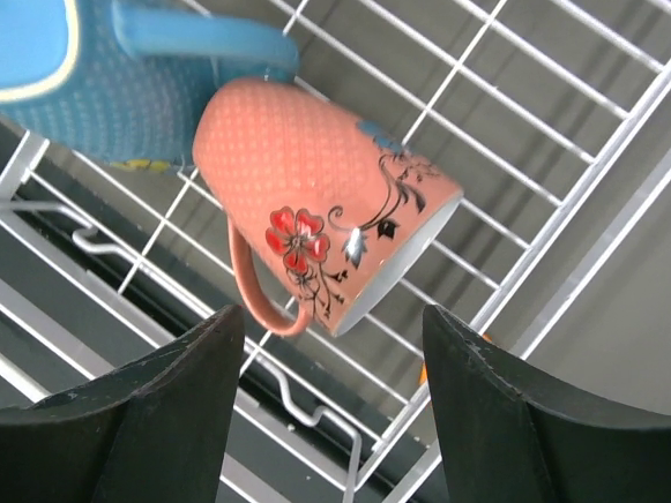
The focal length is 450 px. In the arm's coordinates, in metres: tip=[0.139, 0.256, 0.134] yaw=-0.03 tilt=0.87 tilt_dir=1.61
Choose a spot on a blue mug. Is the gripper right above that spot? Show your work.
Blue mug: at (80, 66)
Going straight down, the gripper lands at: (336, 309)
Offset right in the picture ≈ -0.078 m
Offset up in the picture ≈ 0.079 m
Picture right, in the arm's axes = (cos(yaw), sin(yaw)) = (cos(-0.03), sin(-0.03)) = (1.000, -0.030)
Picture up, in the arm's axes = (-sin(yaw), cos(yaw)) = (0.030, 1.000)
Move = offset right × picture right + offset up × picture up = -0.078 × (1.000, -0.030) + 0.079 × (0.030, 1.000) = (-0.076, 0.081) m
New position = tip + move = (0.139, 0.256) + (-0.076, 0.081) = (0.063, 0.337) m
Length of the move = √((-0.076)² + 0.081²) = 0.111 m
Lined up (within 0.02 m)? 0.111 ≥ 0.02, so no
